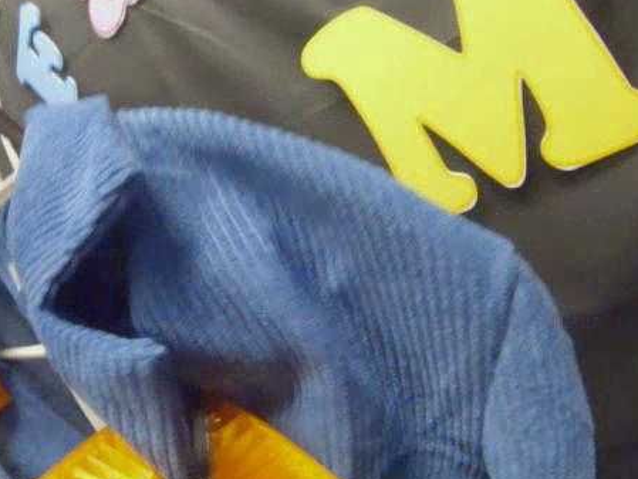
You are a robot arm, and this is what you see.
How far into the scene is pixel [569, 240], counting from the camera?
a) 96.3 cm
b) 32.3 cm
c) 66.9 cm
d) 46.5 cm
d
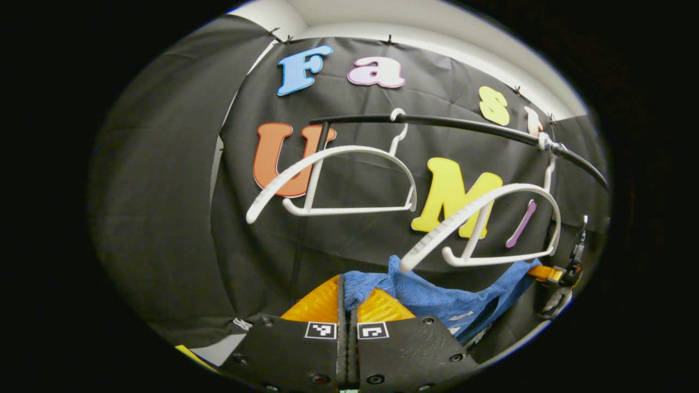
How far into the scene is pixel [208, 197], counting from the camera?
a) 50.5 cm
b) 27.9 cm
a
